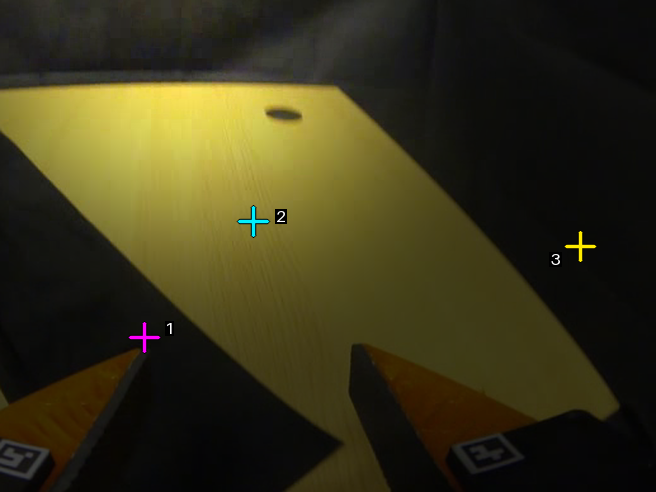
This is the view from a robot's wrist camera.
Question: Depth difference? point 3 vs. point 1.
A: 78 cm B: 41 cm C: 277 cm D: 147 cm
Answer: B: 41 cm

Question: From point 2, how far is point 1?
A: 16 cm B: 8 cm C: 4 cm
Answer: A: 16 cm

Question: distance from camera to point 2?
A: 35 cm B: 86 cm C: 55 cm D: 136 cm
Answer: A: 35 cm

